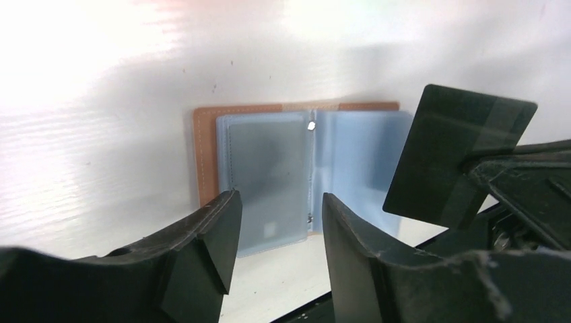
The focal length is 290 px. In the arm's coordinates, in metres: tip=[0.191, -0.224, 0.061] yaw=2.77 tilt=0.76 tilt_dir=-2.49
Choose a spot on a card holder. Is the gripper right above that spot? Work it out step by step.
Card holder: pixel (286, 163)
Where the gripper would land: (250, 172)
Offset right in the picture ≈ 0.026 m
Offset up in the picture ≈ 0.004 m
Picture right, in the arm's axes = (cos(yaw), sin(yaw)) = (cos(2.77), sin(2.77)) = (-0.932, 0.363)
Picture up, in the arm's axes = (-sin(yaw), cos(yaw)) = (-0.363, -0.932)
Move = offset right × picture right + offset up × picture up = 0.026 × (-0.932, 0.363) + 0.004 × (-0.363, -0.932) = (-0.026, 0.006) m
Target = tip + move = (0.191, -0.224) + (-0.026, 0.006) = (0.165, -0.218) m
Length of the move = √((-0.026)² + 0.006²) = 0.027 m
Lined up (within 0.02 m)? 0.027 ≥ 0.02, so no
